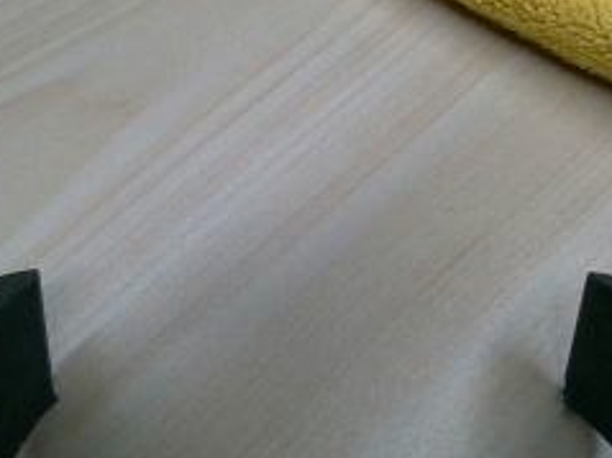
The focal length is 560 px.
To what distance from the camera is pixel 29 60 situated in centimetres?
13.1

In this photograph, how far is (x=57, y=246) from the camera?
0.107 metres

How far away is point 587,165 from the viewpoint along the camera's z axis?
12.7cm

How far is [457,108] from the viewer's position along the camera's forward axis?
0.132 metres

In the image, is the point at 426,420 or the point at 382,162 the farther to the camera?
the point at 382,162

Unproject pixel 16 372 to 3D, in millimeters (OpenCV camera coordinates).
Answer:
(-39, 19, 70)

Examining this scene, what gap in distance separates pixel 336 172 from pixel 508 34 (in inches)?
2.48

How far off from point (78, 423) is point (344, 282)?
55 mm

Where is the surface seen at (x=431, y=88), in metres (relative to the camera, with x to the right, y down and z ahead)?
(0.029, -0.033, 0.135)

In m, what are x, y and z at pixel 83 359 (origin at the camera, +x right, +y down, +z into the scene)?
(-0.040, 0.024, 0.096)

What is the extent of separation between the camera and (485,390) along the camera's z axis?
10.0cm

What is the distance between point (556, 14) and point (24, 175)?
124 millimetres

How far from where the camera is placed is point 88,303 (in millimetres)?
101

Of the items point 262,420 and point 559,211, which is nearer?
point 262,420

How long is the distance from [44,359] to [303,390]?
0.142 feet

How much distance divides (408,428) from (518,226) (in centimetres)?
4.9

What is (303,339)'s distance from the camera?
0.101 meters

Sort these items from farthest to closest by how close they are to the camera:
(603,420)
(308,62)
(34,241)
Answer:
(308,62), (34,241), (603,420)

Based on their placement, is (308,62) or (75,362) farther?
(308,62)

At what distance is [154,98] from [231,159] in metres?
0.026

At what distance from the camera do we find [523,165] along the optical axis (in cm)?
12.6

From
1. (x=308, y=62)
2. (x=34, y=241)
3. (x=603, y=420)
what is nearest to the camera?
(x=603, y=420)

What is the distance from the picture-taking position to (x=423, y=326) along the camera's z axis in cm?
10.5
